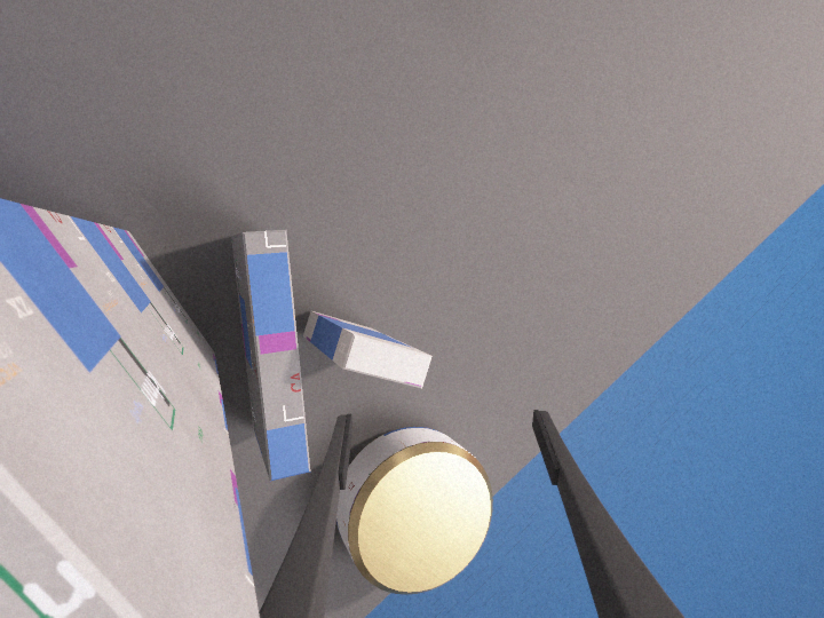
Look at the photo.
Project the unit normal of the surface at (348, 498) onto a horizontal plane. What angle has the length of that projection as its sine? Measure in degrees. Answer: approx. 90 deg
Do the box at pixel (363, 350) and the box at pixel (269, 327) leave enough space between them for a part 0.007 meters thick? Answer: yep
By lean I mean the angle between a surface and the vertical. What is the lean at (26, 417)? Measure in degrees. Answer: approx. 0 deg
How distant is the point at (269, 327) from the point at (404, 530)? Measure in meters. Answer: approx. 0.139 meters
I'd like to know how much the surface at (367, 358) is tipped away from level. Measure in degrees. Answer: approx. 0 deg
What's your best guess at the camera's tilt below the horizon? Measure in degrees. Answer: approx. 67 deg
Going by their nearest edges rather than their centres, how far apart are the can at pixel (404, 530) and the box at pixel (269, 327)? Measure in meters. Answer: approx. 0.044 meters
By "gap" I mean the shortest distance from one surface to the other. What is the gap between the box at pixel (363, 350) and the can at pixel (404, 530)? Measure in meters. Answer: approx. 0.048 meters
